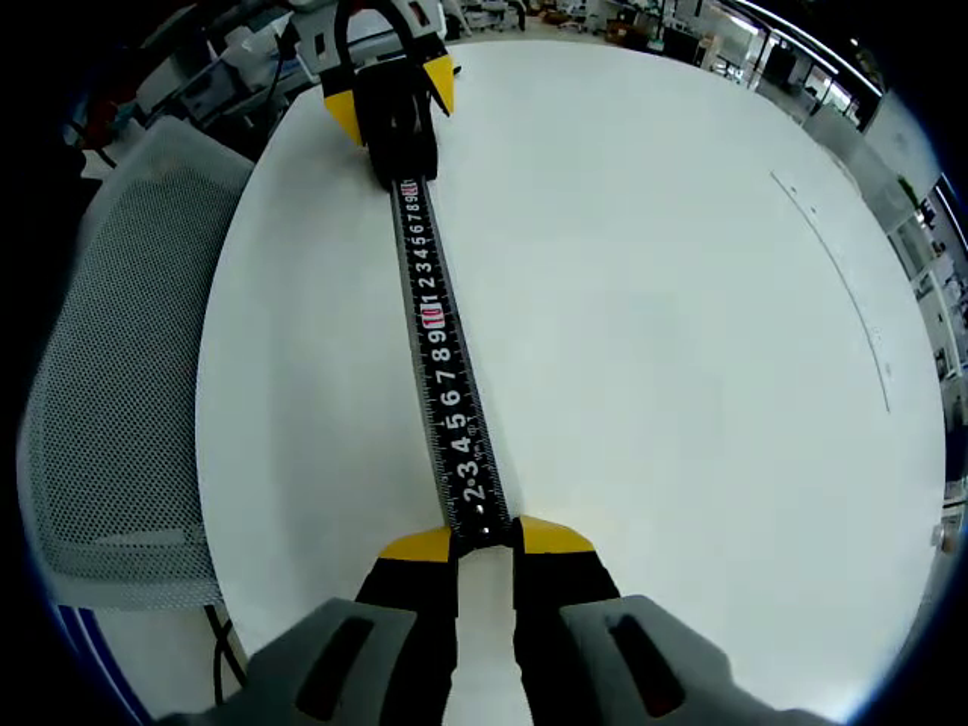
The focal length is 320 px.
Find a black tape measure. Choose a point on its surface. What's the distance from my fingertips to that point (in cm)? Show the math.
Where the fingertips would meet: pixel (498, 520), depth: about 12.5 cm
Black tape measure: pixel (462, 454), depth: about 12.3 cm
Ahead = object depth - fingertip depth = 12.3 - 12.5 = -0.2 cm
Right of the fingertips: about -1.5 cm
Down from the fingertips: about -3.0 cm
Distance = sqrt(ahead^2 + right^2 + down^2) = sqrt((-0.2)^2 + (-1.5)^2 + (-3.0)^2) = 3.4 cm
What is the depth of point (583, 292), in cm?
15.7
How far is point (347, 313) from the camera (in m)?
0.161
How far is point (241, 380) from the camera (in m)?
0.153
